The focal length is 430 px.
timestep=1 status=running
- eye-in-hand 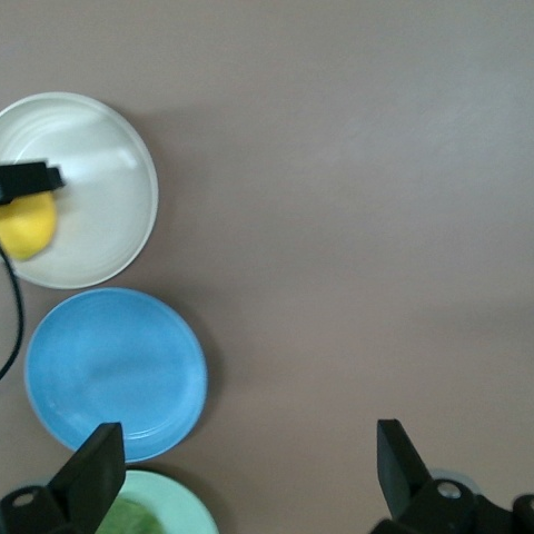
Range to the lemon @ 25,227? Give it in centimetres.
The lemon @ 25,227 sits about 42.0 cm away.
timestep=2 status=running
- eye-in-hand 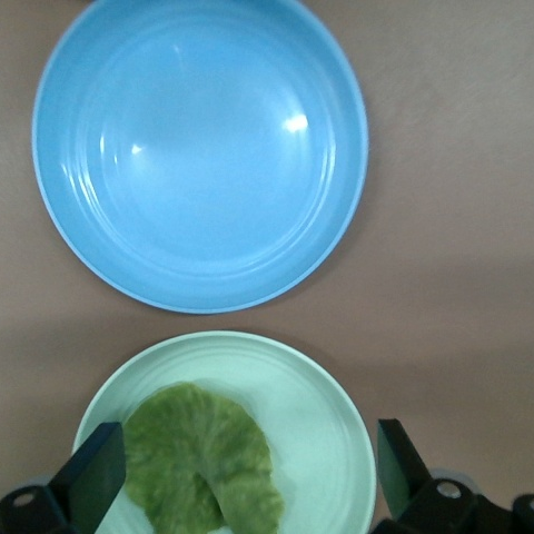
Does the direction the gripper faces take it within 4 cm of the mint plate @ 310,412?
no
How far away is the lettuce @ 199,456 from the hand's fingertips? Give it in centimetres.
Something like 14.6 cm.
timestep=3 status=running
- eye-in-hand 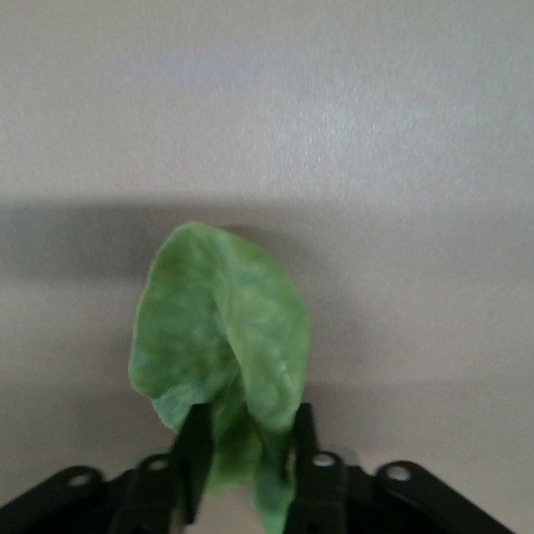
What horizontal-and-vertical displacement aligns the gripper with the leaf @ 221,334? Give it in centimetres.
The offset is 0.9 cm left and 3.8 cm up.
